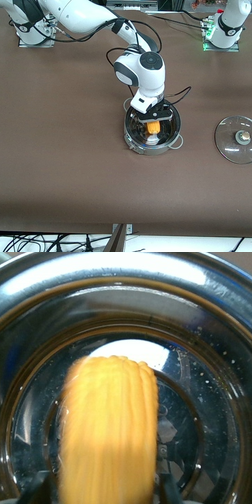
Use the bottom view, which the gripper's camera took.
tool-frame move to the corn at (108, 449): Right 0.2 centimeters, then up 2.7 centimeters, then back 1.3 centimeters
